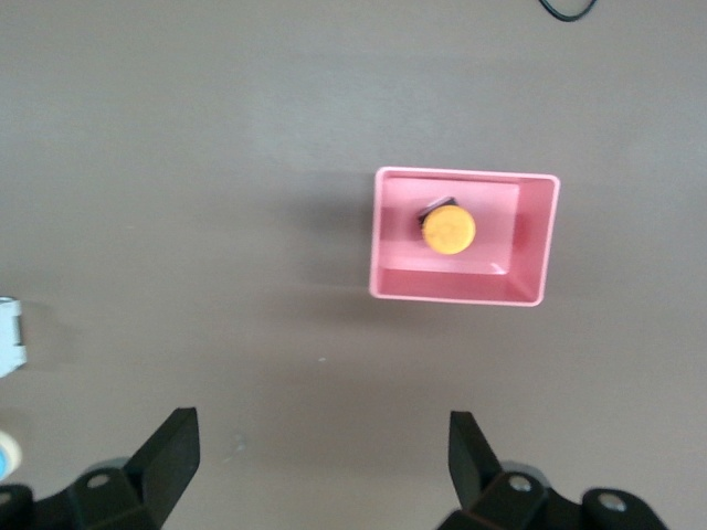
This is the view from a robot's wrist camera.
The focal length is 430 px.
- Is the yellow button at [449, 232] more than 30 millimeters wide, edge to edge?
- Yes.
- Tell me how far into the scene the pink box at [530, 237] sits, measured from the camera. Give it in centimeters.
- 38.0 centimeters.
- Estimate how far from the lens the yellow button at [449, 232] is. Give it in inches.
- 13.3 inches.
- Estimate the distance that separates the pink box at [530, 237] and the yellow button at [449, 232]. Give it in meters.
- 0.092 meters.
